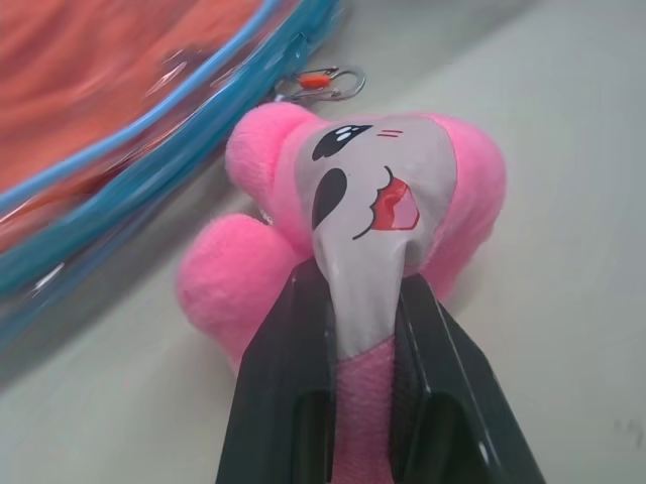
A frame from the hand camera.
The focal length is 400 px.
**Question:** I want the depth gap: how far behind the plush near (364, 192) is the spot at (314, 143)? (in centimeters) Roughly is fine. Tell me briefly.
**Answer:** By about 3 centimeters.

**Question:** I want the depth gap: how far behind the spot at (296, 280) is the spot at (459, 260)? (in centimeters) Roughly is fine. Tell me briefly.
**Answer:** By about 4 centimeters.

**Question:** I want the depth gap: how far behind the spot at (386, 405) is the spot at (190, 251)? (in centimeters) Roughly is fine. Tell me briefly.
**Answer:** By about 4 centimeters.

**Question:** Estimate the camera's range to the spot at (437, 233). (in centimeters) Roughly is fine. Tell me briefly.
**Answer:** Roughly 8 centimeters.

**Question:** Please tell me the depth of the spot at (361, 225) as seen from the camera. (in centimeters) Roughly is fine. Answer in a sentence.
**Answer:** The spot at (361, 225) sits about 7 centimeters away.

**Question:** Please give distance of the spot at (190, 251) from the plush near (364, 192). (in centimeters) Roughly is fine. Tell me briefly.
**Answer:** Somewhere around 5 centimeters.

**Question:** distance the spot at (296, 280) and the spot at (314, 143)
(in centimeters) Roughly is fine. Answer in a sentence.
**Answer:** It's about 5 centimeters.

